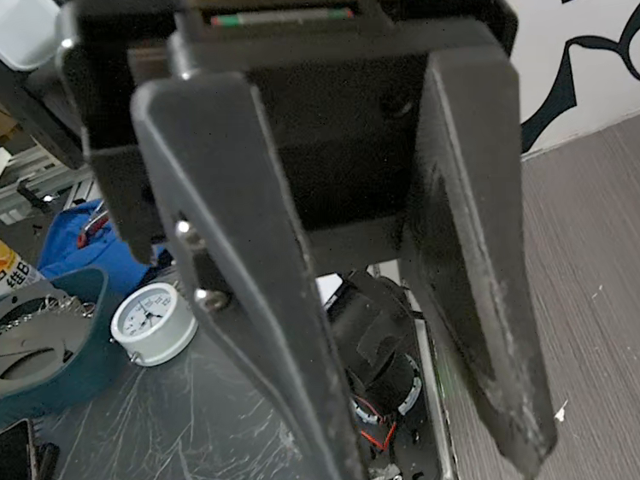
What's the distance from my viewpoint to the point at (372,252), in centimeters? 16.5 cm.
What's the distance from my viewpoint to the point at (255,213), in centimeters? 10.8 cm.
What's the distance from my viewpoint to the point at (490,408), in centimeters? 11.7 cm.
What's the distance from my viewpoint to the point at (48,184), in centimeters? 119.2 cm.
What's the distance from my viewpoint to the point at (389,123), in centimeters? 13.6 cm.
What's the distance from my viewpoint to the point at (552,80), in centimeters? 69.5 cm.
